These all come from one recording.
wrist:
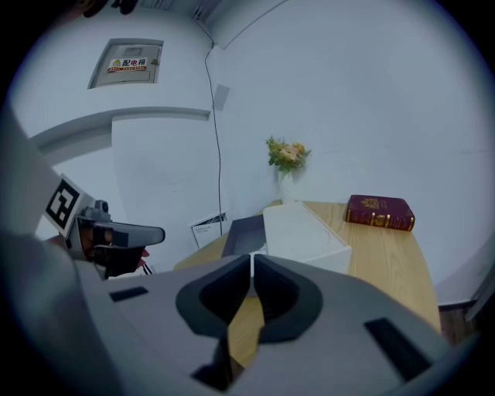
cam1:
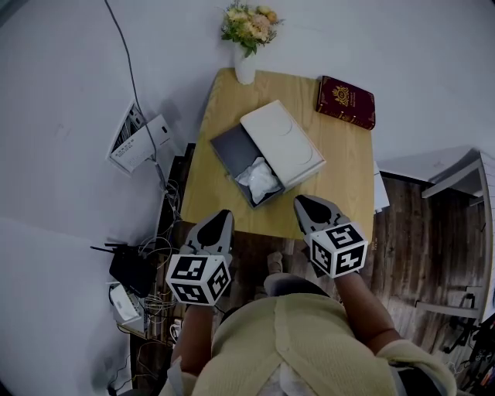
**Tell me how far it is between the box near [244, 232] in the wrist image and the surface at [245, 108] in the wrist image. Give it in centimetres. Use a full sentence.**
The distance of the box near [244, 232] in the wrist image from the surface at [245, 108] in the wrist image is about 76 cm.

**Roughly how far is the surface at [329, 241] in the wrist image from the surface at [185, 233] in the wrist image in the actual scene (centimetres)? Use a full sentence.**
The 3D distance between the surface at [329, 241] in the wrist image and the surface at [185, 233] in the wrist image comes to 82 cm.

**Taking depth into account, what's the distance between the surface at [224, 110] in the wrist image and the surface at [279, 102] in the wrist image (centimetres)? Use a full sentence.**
In the real scene, the surface at [224, 110] in the wrist image and the surface at [279, 102] in the wrist image are separated by 51 cm, point to point.

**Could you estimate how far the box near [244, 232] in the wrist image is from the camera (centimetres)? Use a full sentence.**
From where the picture was taken, the box near [244, 232] in the wrist image is about 40 cm away.

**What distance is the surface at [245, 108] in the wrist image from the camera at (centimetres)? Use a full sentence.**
The z-distance from the camera to the surface at [245, 108] in the wrist image is 67 cm.

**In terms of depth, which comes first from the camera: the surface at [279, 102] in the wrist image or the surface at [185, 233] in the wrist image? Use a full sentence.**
In the comparison between the surface at [279, 102] in the wrist image and the surface at [185, 233] in the wrist image, the closer to the camera is the surface at [279, 102] in the wrist image.

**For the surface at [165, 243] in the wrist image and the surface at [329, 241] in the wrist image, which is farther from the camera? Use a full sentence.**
Of the surface at [165, 243] in the wrist image and the surface at [329, 241] in the wrist image, the camera is farther from the surface at [165, 243] in the wrist image.

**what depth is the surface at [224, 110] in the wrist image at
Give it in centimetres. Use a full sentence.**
The surface at [224, 110] in the wrist image appears at a camera distance of 80 cm.

